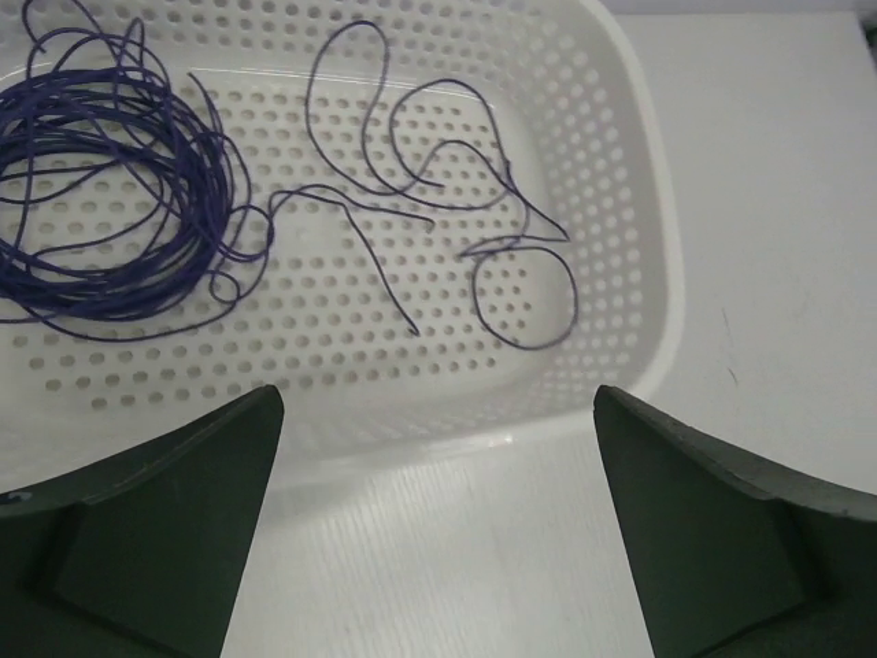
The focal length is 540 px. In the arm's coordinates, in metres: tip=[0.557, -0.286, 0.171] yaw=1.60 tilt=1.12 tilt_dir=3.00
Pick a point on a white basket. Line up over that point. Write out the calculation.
White basket: pixel (366, 387)
Going straight down, the gripper lands at: (354, 421)
Gap right in the image ≈ 0.010 m
Gap up in the image ≈ 0.020 m
Image right, in the arm's axes = (cos(yaw), sin(yaw)) = (cos(1.60), sin(1.60)) = (-0.029, 1.000)
Image up, in the arm's axes = (-sin(yaw), cos(yaw)) = (-1.000, -0.029)
Move = gap right · image right + gap up · image up = 0.010 · (-0.029, 1.000) + 0.020 · (-1.000, -0.029) = (-0.020, 0.009) m
Goal = tip + move = (0.557, -0.286) + (-0.020, 0.009) = (0.537, -0.277) m
Distance to move = √((-0.020)² + 0.009²) = 0.022 m
Lined up already (within 0.02 m)? 0.022 ≥ 0.02, so no
